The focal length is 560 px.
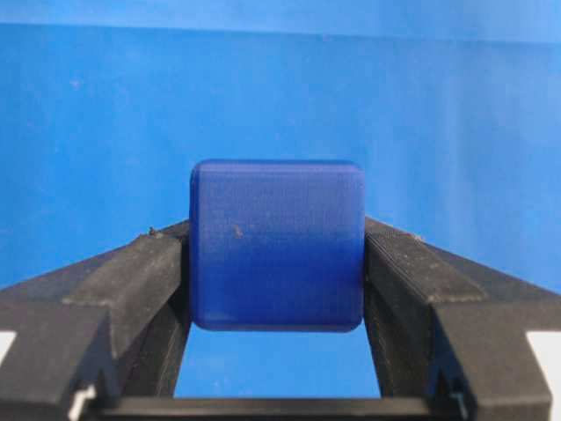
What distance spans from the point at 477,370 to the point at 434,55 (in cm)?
31.6

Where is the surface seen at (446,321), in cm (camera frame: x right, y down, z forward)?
(2.7, 1.8, 9.2)

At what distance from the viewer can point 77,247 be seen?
358 millimetres

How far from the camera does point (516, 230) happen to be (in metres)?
0.372

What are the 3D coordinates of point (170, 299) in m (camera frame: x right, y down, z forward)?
(-0.027, 0.022, 0.138)

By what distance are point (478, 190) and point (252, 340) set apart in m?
0.178

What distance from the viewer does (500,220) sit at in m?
0.371

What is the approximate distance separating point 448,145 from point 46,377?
325 millimetres

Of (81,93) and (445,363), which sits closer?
(445,363)

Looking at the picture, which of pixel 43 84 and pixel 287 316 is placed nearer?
pixel 287 316

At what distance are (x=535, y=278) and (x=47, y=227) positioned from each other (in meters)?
0.321

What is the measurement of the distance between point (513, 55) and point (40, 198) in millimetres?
323

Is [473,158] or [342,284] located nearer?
[342,284]

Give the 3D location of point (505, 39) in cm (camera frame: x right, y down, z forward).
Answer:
(14.9, -11.3, 37.1)

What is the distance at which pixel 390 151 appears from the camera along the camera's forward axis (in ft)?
1.207

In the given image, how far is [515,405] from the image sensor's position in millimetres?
84

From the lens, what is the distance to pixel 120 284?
10.4 cm

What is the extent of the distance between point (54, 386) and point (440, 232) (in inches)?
12.43

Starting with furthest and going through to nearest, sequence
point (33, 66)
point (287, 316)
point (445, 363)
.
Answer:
1. point (33, 66)
2. point (287, 316)
3. point (445, 363)

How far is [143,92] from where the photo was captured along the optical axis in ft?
1.183

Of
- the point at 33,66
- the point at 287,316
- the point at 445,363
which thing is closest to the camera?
the point at 445,363

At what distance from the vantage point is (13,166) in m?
0.356

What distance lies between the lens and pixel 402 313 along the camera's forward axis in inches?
4.45
